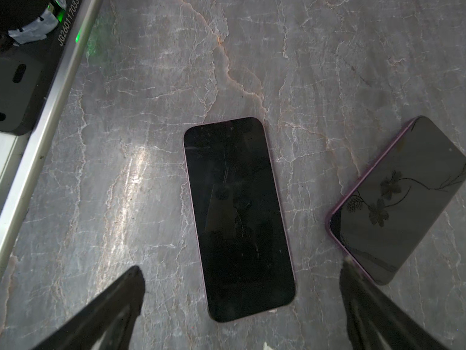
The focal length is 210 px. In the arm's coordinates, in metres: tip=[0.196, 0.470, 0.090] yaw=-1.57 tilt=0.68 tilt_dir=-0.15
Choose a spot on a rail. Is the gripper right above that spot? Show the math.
Rail: at (21, 175)
Going straight down, the gripper lands at: (226, 247)
Offset right in the picture ~ -0.160 m
Offset up in the picture ~ 0.053 m
Picture right, in the arm's axes = (cos(yaw), sin(yaw)) = (cos(-1.57), sin(-1.57)) = (0.001, -1.000)
Picture up, in the arm's axes = (-sin(yaw), cos(yaw)) = (1.000, 0.001)
Move = offset right * picture right + offset up * picture up = -0.160 * (0.001, -1.000) + 0.053 * (1.000, 0.001) = (0.053, 0.160) m
New position = tip + move = (0.196, 0.470) + (0.053, 0.160) = (0.249, 0.630) m
Length of the move = sqrt(0.053**2 + 0.160**2) = 0.169 m
Lined up (within 0.02 m)? 0.169 >= 0.02, so no
